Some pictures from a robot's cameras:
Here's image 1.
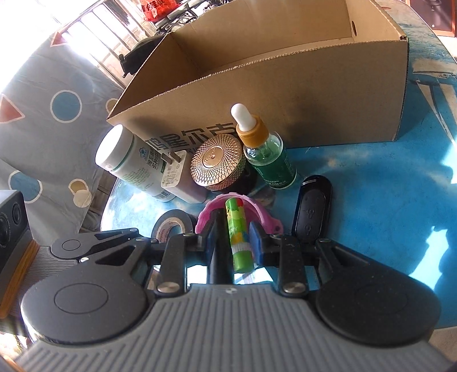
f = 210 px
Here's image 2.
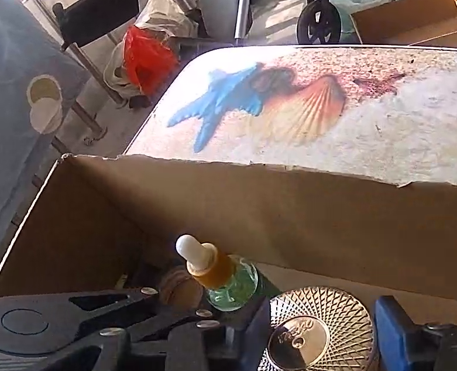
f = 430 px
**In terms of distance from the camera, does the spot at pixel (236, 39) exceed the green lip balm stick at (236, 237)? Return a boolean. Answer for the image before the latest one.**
true

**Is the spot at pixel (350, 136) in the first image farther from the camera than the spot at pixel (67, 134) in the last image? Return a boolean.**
false

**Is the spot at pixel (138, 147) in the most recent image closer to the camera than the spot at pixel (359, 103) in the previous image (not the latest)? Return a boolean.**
false

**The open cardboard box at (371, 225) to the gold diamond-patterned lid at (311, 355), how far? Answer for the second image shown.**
around 8.5 centimeters

